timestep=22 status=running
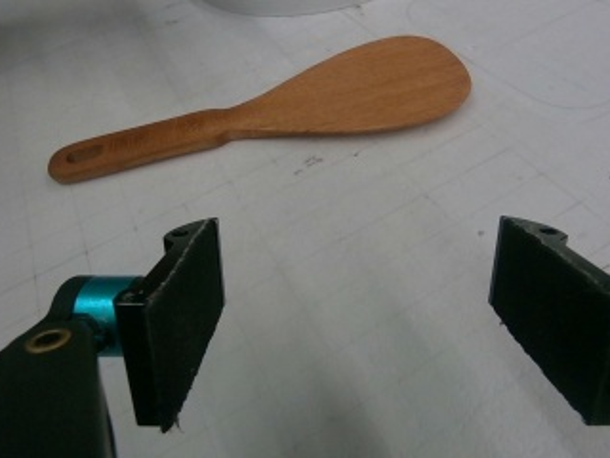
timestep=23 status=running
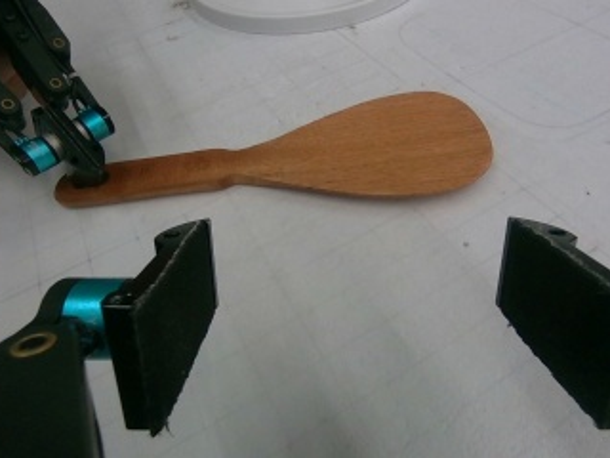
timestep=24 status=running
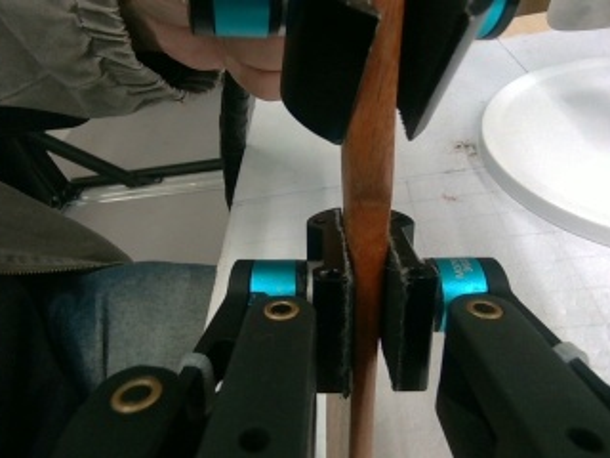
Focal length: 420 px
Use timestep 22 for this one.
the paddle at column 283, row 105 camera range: 22 cm.
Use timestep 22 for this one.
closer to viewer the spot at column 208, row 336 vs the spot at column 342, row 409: The spot at column 208, row 336.
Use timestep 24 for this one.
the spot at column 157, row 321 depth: 32 cm.
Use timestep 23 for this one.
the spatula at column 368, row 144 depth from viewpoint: 21 cm.
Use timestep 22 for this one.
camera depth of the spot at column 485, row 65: 23 cm.
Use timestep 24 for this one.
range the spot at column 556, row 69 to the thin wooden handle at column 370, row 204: 33 cm.
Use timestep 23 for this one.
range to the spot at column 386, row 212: 19 cm.
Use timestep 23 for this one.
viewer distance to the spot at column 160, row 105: 26 cm.
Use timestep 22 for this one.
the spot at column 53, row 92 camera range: 27 cm.
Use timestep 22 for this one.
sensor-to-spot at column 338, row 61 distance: 23 cm.
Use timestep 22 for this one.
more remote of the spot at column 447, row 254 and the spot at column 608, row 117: The spot at column 608, row 117.
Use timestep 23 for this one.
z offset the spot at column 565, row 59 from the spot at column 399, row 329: 9 cm.
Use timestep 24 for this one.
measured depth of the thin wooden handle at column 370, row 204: 8 cm.
